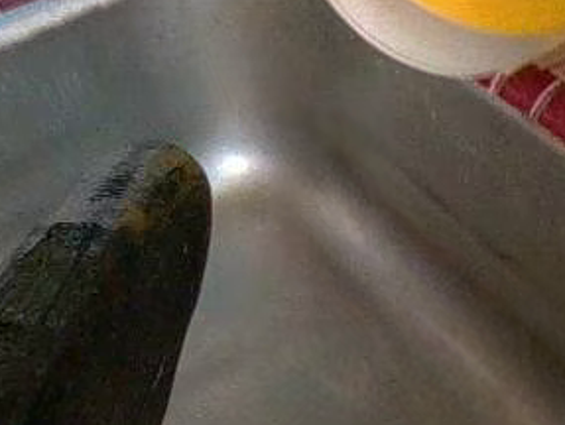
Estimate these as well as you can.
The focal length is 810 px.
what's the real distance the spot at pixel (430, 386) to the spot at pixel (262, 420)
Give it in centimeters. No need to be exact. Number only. 8
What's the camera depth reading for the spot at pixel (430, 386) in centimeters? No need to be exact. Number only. 36
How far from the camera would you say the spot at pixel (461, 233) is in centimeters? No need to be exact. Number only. 34
